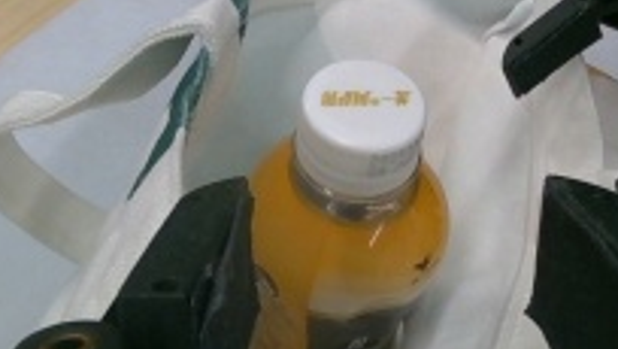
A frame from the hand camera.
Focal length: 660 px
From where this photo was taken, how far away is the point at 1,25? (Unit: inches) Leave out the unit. 16.6
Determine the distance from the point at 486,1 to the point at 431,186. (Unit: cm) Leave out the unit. 17.8
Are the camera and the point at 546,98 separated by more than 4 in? Yes
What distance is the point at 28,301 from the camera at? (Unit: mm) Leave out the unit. 295
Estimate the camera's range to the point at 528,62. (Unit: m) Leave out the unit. 0.235
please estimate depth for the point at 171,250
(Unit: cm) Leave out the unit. 8.2
